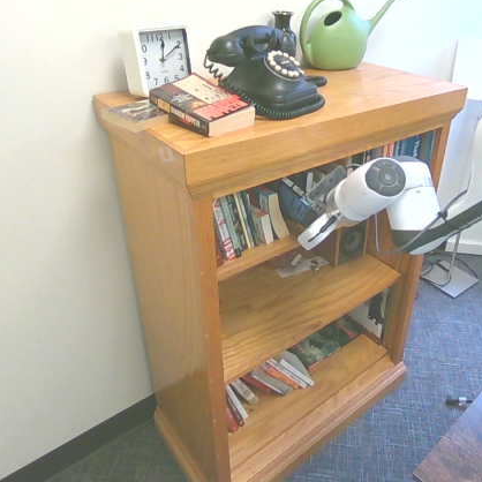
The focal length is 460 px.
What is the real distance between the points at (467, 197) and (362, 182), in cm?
17.4
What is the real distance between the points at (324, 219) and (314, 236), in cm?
4.8
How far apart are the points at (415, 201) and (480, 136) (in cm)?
16.5
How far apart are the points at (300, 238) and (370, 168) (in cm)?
23.5
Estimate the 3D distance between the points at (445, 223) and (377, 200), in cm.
12.7
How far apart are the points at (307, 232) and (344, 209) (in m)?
0.10
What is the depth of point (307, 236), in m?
0.92
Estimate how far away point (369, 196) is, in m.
0.78
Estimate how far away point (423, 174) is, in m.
0.85
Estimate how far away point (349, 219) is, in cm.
87.7
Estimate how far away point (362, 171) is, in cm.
79.7
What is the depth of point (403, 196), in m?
0.84
